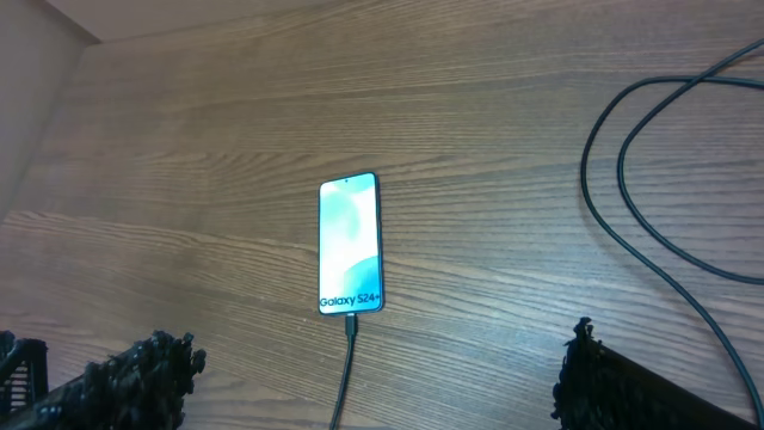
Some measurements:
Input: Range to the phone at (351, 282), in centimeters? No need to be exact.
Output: 42 centimeters, roughly.
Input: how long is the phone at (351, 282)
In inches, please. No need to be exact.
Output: Probably 6 inches.
